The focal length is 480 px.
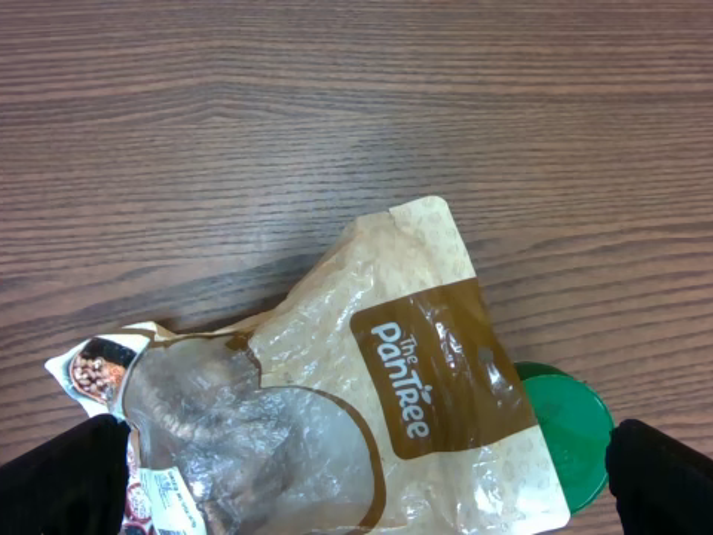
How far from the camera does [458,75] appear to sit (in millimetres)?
283

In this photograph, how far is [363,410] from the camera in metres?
0.220

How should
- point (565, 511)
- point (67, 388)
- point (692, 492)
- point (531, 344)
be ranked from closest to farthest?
1. point (692, 492)
2. point (565, 511)
3. point (67, 388)
4. point (531, 344)

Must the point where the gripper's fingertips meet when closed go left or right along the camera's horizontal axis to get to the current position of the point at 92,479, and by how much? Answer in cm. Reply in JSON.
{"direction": "left", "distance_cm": 5.1}

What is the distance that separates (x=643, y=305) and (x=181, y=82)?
0.306 m

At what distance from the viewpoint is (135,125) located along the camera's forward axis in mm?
271

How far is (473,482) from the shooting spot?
20.0cm

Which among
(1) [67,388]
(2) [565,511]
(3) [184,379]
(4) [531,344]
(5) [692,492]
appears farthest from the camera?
(4) [531,344]

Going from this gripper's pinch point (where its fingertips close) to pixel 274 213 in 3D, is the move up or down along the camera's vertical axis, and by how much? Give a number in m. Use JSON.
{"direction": "up", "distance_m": 0.065}

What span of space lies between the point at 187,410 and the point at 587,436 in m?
0.181

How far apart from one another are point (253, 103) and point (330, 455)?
0.193m

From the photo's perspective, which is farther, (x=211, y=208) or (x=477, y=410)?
(x=211, y=208)

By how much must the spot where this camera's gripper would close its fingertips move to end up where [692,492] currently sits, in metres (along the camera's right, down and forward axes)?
(0.046, -0.001, -0.026)

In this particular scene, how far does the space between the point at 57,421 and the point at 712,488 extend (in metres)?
0.301

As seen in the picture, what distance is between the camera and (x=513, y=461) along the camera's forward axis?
0.197m

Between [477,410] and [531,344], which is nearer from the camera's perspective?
[477,410]

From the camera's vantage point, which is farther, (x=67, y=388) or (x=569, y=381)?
(x=67, y=388)

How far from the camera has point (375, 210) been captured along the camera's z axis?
280 millimetres

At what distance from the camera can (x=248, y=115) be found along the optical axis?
27.5 centimetres

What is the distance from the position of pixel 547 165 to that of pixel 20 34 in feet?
1.000

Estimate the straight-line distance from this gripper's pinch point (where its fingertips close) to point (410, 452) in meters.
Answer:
0.127

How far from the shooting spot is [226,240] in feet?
0.902

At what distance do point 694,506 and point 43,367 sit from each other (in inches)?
11.74

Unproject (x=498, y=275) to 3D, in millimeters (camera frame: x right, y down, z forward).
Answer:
(86, 5, 286)

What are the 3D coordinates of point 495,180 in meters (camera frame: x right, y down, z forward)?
(0.084, -0.052, 0.285)

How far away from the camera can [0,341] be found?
0.877 feet

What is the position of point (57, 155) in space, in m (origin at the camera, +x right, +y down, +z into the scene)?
(-0.162, -0.061, 0.268)
